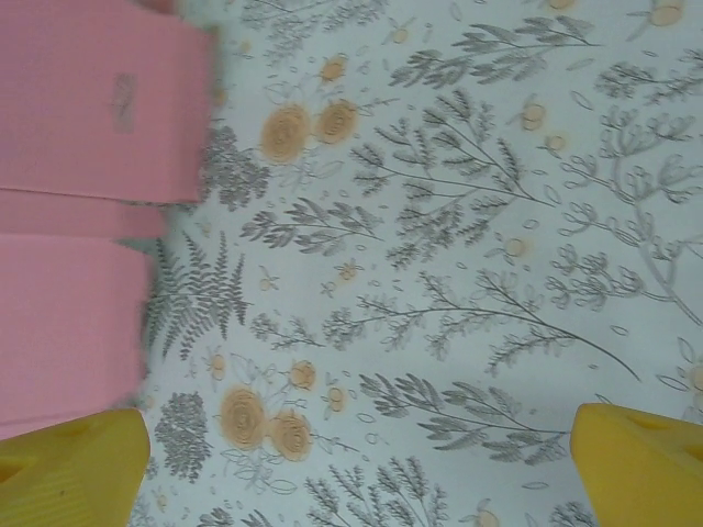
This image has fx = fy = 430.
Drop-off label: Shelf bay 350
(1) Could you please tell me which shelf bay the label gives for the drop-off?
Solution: Shelf bay 350
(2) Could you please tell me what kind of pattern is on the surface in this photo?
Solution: Leaves and flowers
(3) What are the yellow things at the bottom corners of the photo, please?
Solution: The gripper's fingers
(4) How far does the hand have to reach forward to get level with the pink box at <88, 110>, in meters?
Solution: It's 0.22 m.
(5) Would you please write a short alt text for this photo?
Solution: A pink, box-like object sits on a botanical-print surface, with yellow gripper fingers at the lower corners.
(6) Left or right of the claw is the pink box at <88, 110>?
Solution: Hmm, left.
